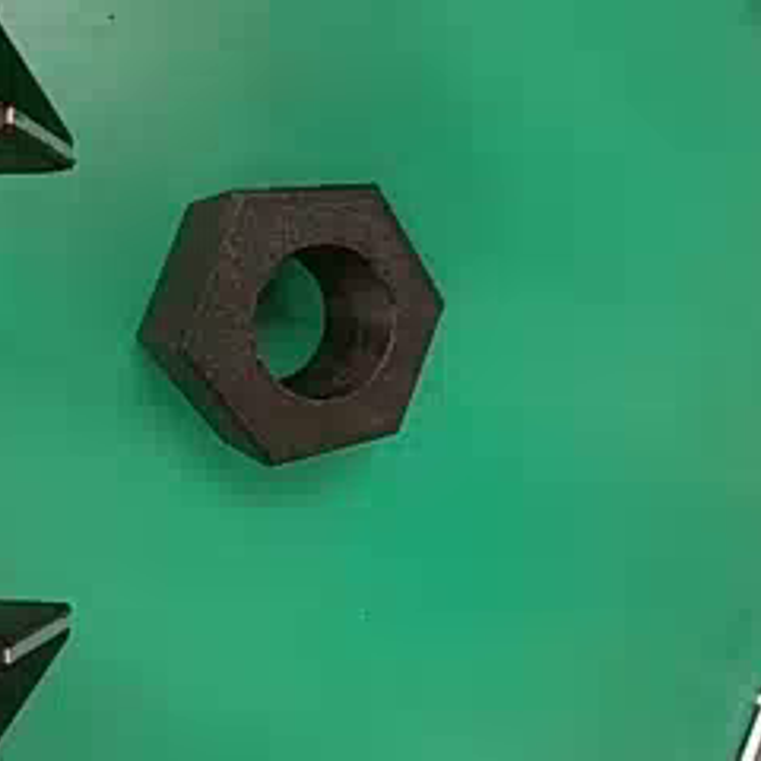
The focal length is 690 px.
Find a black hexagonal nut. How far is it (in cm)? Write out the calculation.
Location: (321, 410)
Opposite edges: (244, 448), (342, 187)
Size in the image = √((342 - 244)² + (448 - 187)²) = 279 px
Real size ≈ 8.8 cm
Depth = focal length × real size / size in the image = 690 × 8.8 / 279 = 21.8 cm
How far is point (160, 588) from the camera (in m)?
0.254
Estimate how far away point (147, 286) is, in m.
0.238
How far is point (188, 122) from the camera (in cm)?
23.8
